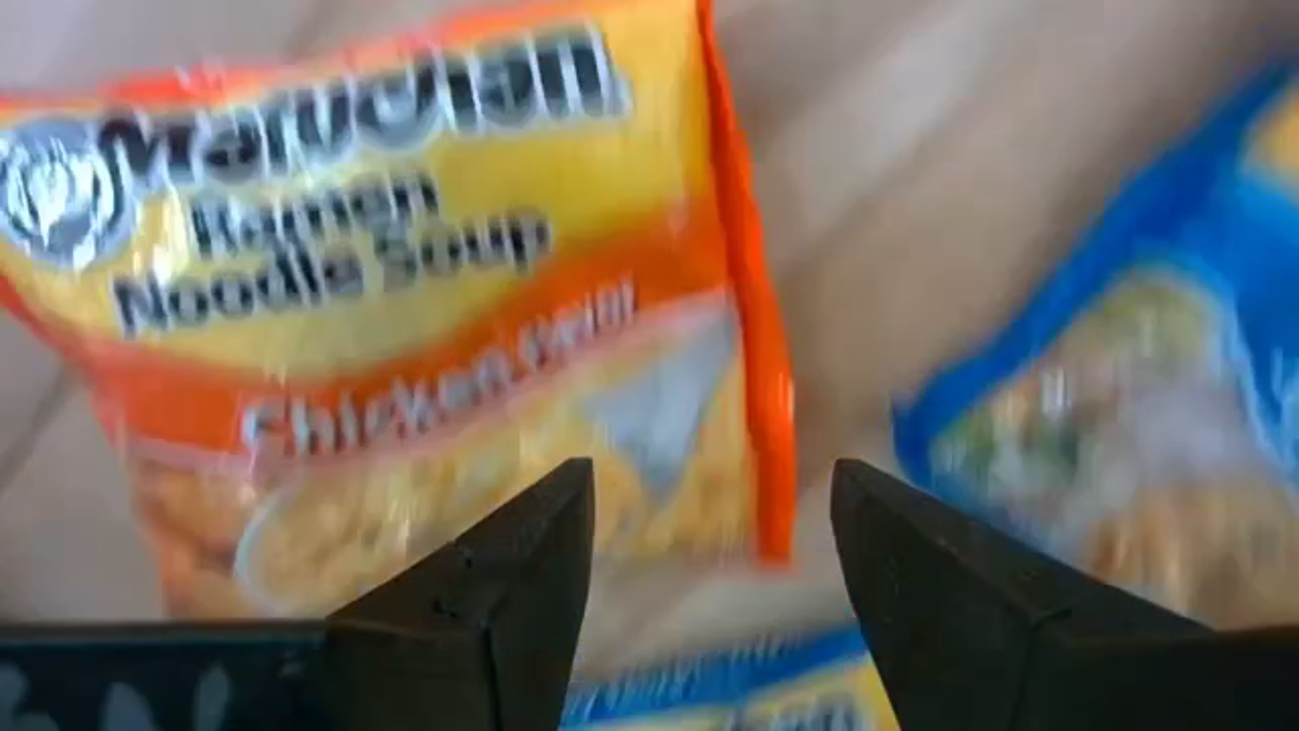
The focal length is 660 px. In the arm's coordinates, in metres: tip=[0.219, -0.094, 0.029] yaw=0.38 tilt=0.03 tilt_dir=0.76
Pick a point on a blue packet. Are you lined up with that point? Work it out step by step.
Blue packet: pixel (1117, 407)
Spot straight below the gripper: (694, 393)
Error right in the image ≈ 0.080 m
Error up in the image ≈ 0.006 m (as if seen from straight overhead; perspective puts the point's pixel below the landing spot)
Image right, in the arm's axes = (cos(yaw), sin(yaw)) = (cos(0.38), sin(0.38)) = (0.929, 0.371)
Image up, in the arm's axes = (-sin(yaw), cos(yaw)) = (-0.371, 0.929)
Move = error right · image right + error up · image up = 0.080 · (0.929, 0.371) + 0.006 · (-0.371, 0.929) = (0.072, 0.035) m
Goal = tip + move = (0.219, -0.094) + (0.072, 0.035) = (0.291, -0.059) m
Length of the move = √(0.072² + 0.035²) = 0.080 m
Lined up (within 0.02 m)? 0.080 ≥ 0.02, so no
